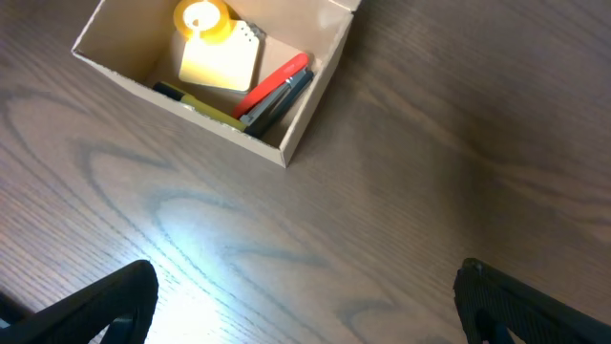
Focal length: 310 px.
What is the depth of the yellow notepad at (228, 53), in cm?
34.0
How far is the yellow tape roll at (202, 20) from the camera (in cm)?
32.5
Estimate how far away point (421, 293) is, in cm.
32.8
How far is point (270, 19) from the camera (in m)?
0.325
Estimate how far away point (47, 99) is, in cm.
34.0
